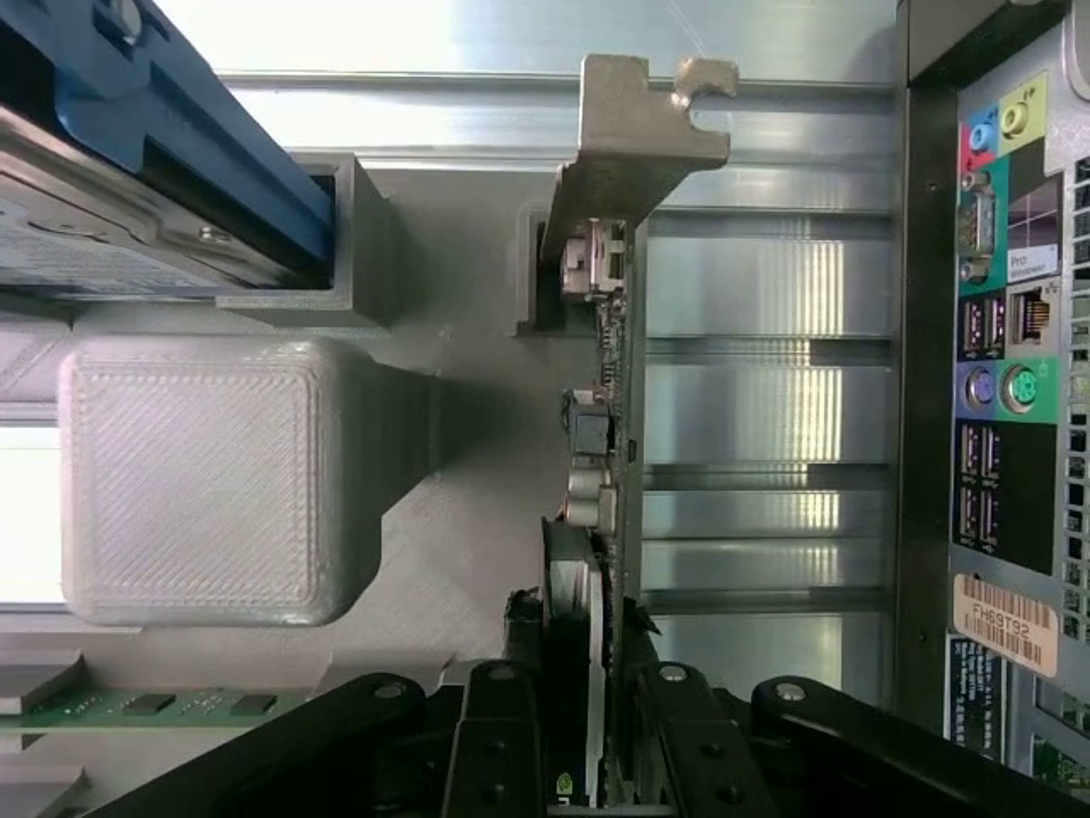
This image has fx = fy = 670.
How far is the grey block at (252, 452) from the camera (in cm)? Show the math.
Real span ≈ 2.7 cm
Opposite edges: (252, 338), (252, 626)
Span in pixels = 626 − 338 = 288 px
Distance = focal length × real span ÷ span in pixels = 670 × 2.7 ÷ 288 = 6.3 cm
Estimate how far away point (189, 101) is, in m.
0.094
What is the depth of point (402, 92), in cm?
20.6
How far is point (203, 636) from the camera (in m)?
0.201
